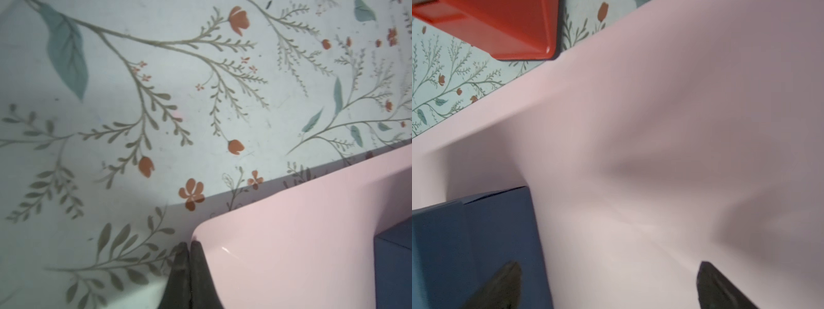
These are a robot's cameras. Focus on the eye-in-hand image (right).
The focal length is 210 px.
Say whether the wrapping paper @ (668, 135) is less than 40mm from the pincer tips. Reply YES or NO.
NO.
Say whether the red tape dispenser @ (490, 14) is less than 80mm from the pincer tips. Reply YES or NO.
NO.
